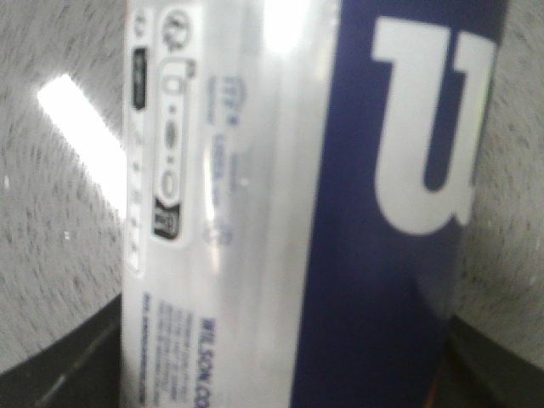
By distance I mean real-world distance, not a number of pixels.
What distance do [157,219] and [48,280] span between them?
0.529 feet

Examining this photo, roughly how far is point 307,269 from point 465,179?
34 mm

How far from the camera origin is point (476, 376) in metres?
0.070

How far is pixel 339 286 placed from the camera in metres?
0.073

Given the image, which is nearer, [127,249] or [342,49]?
[342,49]

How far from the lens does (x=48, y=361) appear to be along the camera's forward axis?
0.075m

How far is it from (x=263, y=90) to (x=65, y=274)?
0.182 m

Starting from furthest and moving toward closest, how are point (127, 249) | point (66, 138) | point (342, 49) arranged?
1. point (66, 138)
2. point (127, 249)
3. point (342, 49)

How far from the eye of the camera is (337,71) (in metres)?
0.064

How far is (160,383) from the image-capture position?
0.083 meters

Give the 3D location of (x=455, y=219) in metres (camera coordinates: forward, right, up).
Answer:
(0.078, 0.034, -0.005)

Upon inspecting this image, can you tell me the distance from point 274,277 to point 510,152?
0.194 meters

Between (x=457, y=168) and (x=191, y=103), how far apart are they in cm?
4.8

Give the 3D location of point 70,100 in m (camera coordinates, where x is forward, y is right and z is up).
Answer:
(0.208, -0.097, 0.046)

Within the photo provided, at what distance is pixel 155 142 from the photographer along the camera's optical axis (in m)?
0.075

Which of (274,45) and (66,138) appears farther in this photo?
(66,138)

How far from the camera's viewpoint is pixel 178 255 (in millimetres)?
76

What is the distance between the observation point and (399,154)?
0.226 feet

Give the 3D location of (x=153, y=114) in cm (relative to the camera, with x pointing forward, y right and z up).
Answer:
(7.4, -2.0, 1.4)

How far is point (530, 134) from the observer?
0.217 meters

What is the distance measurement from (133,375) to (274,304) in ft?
0.114

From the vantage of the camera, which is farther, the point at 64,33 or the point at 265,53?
the point at 64,33

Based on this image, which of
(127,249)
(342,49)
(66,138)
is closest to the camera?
(342,49)
